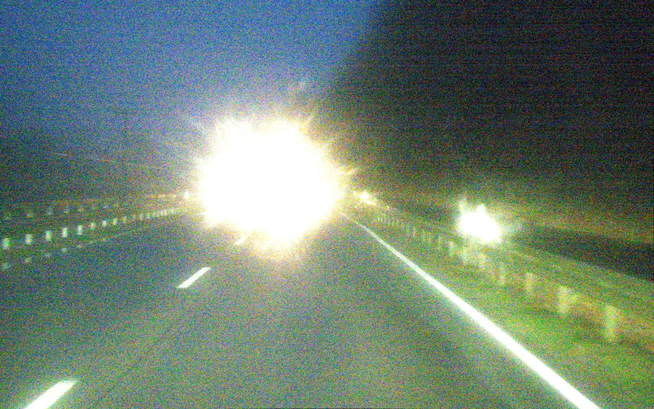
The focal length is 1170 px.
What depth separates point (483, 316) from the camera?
1321 centimetres

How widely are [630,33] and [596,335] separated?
46.7 ft

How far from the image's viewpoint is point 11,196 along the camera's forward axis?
18.7 meters

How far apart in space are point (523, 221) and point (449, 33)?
20.8m

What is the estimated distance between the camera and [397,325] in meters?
12.0

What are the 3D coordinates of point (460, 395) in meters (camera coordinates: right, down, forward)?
(0.92, 1.32, 7.94)

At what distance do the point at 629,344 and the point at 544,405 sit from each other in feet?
9.49

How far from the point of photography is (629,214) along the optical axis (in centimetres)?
1589

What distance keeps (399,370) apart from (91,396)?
2405mm

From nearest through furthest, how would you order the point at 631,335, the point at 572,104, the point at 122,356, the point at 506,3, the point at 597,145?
the point at 122,356, the point at 631,335, the point at 597,145, the point at 572,104, the point at 506,3

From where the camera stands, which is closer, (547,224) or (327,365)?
(327,365)

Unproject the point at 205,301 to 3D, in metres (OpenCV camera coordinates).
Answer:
(-1.50, 1.26, 14.64)

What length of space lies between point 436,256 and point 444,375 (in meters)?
13.7

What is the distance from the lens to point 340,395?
8150 mm

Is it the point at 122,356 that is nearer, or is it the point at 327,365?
the point at 327,365

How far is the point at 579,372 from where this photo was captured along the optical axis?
8.76 m

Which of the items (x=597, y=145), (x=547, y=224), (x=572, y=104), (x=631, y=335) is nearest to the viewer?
(x=631, y=335)

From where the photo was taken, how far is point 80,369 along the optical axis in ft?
29.2

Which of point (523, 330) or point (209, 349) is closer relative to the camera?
point (209, 349)

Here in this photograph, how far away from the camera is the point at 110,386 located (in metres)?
8.39

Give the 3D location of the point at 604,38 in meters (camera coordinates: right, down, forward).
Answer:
(5.78, -3.33, 24.12)

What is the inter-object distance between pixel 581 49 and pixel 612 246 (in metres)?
13.4

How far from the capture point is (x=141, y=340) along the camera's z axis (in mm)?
10870
